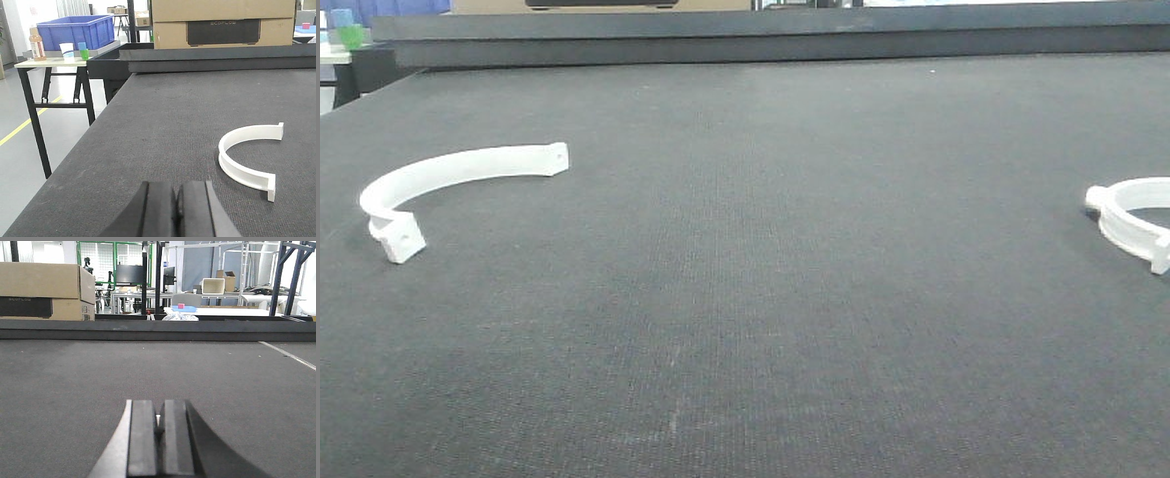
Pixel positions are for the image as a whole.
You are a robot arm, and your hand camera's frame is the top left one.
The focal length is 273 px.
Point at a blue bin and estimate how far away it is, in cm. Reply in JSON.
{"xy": [75, 30], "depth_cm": 163.4}
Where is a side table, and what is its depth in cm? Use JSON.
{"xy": [33, 64], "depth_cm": 157.0}
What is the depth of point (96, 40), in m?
1.72
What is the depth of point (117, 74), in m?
1.51
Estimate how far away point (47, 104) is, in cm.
166.5
